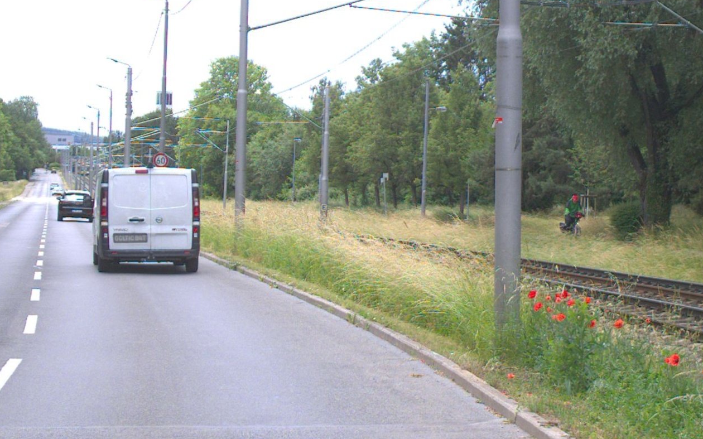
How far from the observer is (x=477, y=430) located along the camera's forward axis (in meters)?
12.3

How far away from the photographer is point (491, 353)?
1733 centimetres

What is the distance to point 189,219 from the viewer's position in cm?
3418

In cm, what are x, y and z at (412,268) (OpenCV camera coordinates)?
(65, 52, 2057)

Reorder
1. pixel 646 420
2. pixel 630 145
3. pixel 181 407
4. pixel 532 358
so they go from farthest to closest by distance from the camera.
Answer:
pixel 630 145 → pixel 532 358 → pixel 181 407 → pixel 646 420

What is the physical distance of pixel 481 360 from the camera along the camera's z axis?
634 inches

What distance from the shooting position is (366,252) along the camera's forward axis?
25.1 metres

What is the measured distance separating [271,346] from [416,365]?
8.06 feet

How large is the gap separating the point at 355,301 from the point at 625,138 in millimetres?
55329

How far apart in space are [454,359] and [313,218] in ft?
49.1

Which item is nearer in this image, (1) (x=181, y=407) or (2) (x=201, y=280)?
(1) (x=181, y=407)

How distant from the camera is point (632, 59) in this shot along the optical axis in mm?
69223

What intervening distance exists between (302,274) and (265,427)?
18189 mm

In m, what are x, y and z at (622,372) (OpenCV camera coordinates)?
(1.92, 1.08, 13.55)

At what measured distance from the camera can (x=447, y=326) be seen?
20292 mm

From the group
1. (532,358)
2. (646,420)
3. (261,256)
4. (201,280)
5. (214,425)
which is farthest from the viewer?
(261,256)

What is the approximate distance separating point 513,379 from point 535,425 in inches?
80.7

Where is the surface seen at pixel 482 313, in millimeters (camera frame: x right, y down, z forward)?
(1231, 876, 17995)

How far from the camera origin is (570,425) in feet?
39.4

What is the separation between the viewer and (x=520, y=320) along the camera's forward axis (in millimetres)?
16600

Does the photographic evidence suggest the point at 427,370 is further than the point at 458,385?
Yes

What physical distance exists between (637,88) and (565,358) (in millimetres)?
56922

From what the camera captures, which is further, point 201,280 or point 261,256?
point 261,256
